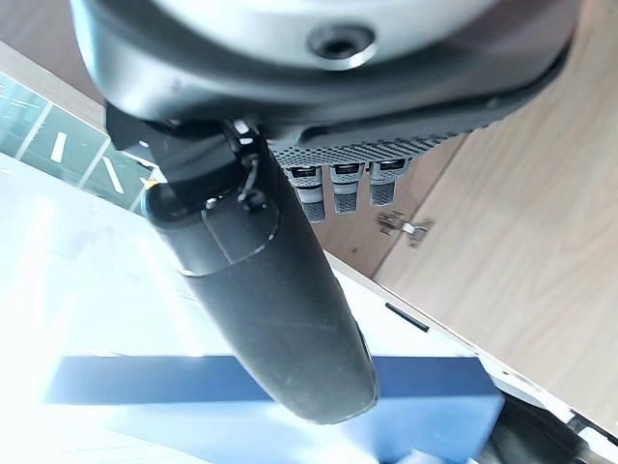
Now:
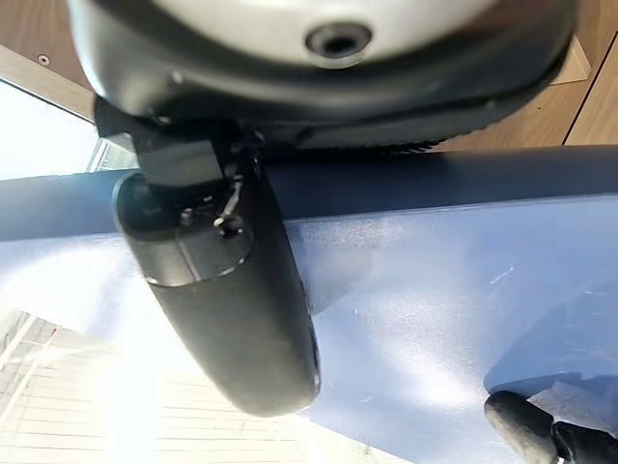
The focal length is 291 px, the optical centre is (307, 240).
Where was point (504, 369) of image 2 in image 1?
hidden
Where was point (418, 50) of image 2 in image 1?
on the gripper
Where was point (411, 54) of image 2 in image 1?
on the gripper
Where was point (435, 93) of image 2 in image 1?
on the gripper
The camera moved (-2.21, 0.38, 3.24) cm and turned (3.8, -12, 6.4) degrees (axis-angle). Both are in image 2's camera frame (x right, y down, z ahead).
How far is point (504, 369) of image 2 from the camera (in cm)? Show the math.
Same point in image 1: hidden, so can't triangulate
Depth by eye: about 11.5 cm
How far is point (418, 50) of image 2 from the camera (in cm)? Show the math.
Same point in image 1: it moves with the camera, so can't triangulate
Depth by eye: about 4.3 cm
